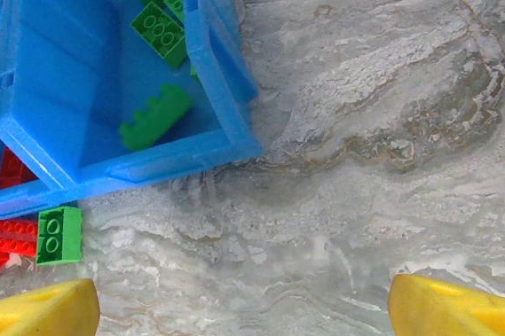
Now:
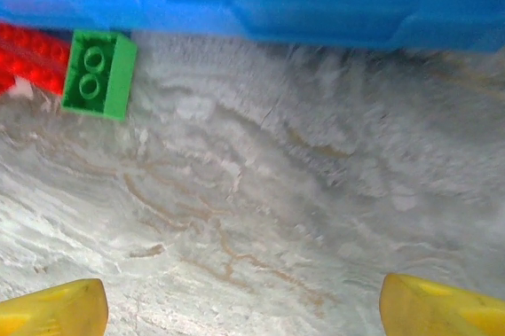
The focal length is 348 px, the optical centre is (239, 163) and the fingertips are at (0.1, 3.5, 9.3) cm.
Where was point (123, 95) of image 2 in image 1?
[76, 243]
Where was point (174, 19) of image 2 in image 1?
[91, 189]
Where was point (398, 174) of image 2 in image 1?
[251, 240]
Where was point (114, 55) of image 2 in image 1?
[64, 220]
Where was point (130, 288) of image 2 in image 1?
out of view
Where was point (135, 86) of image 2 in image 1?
[85, 235]
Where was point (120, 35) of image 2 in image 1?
[66, 207]
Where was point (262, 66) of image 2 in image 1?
[156, 198]
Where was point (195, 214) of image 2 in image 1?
[136, 312]
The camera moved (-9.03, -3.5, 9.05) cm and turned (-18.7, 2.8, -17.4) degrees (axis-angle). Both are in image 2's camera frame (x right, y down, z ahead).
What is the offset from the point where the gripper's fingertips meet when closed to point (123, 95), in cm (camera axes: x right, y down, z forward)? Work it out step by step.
In image 1: (76, 243)
Lens distortion: small
Corrected for the turn = (76, 243) rotated by (18.7, -2.8, 17.4) degrees = (55, 74)
Shift in x = 55 − 123 = -68 px
Pixels from centre = 55 − 239 = -184 px
Depth = (focal length × move right − pixels from centre × move ahead) / shift = (348 × (-9.03) − (-184) × 9.05) / (-68) = (-3142.44 − (-1665.2)) / (-68) = -1477.24 / (-68) = 21.7 cm
Right of the camera = (x − centre x) × depth / focal length = (123 − 239) × 21.7 / 348 = -7.2 cm
Down from the camera = (y − centre y) × depth / focal length = (95 − 163) × 21.7 / 348 = -4.2 cm
From the fingertips = (right, down, depth) − fingertips = (-7.2, -4.2, 21.7) − (0.1, 3.5, 9.3) = (-7.3, -7.7, 12.4) cm
Between the fingers? no
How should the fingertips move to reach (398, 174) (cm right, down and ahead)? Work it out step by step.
In image 1: (251, 240)
Lens distortion: small
Corrected for the turn = (251, 240) rotated by (18.7, -2.8, 17.4) degrees = (228, 124)
Shift in x = 228 − 398 = -170 px
Pixels from centre = 228 − 239 = -11 px
Depth = (focal length × move right − pixels from centre × move ahead) / shift = (348 × (-9.03) − (-11) × 9.05) / (-170) = (-3142.44 − (-99.55)) / (-170) = -3042.89 / (-170) = 17.9 cm
Right of the camera = (x − centre x) × depth / focal length = (398 − 239) × 17.9 / 348 = 8.2 cm
Down from the camera = (y − centre y) × depth / focal length = (174 − 163) × 17.9 / 348 = 0.6 cm
From the fingertips = (right, down, depth) − fingertips = (8.2, 0.6, 17.9) − (0.1, 3.5, 9.3) = (8.1, -2.9, 8.6) cm
Between the fingers? no
